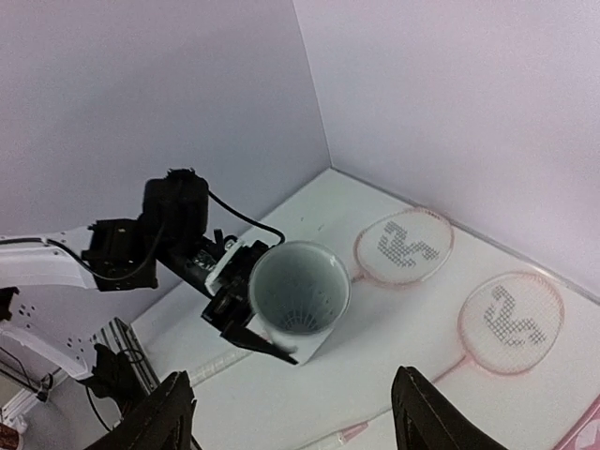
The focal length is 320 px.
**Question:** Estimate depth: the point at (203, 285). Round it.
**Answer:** 33 cm.

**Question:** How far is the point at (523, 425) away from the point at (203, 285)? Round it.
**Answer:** 54 cm.

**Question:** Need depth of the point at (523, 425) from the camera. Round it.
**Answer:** 36 cm.

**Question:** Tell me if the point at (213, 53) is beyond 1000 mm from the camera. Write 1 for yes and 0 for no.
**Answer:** 0

